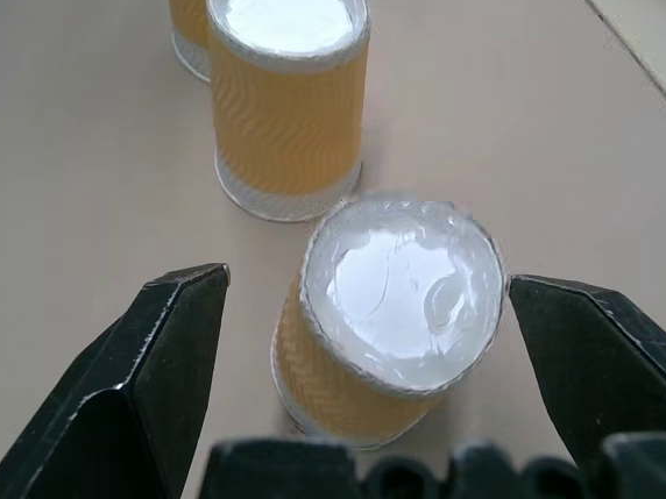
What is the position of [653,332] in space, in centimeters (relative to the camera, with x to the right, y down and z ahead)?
(4.8, 1.2, 6.8)

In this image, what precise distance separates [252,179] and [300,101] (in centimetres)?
4.3

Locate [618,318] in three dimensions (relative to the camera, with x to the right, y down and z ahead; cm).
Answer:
(4.4, 1.1, 7.0)

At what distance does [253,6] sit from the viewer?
0.515 feet

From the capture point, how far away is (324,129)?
168 millimetres

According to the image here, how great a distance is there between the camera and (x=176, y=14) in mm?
211

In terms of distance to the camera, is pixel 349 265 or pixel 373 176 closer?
pixel 349 265

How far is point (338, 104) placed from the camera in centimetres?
16.3

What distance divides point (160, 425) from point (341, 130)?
0.134 meters

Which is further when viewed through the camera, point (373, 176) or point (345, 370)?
point (373, 176)

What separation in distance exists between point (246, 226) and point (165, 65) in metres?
0.104

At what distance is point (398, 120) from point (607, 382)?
0.617 feet

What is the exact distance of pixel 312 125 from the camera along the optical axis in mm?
163

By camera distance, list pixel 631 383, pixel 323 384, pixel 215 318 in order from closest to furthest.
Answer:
1. pixel 631 383
2. pixel 215 318
3. pixel 323 384

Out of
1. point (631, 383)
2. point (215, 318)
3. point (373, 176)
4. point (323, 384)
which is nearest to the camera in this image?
point (631, 383)

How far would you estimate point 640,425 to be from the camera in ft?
0.211

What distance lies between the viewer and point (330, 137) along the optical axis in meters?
0.173

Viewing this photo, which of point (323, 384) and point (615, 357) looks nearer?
point (615, 357)

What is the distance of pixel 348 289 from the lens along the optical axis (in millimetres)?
113

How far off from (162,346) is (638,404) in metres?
0.069

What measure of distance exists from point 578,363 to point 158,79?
9.02 inches

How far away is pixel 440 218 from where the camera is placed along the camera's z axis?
4.91 inches

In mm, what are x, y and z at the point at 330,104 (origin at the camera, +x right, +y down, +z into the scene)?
(-1, -51, 161)
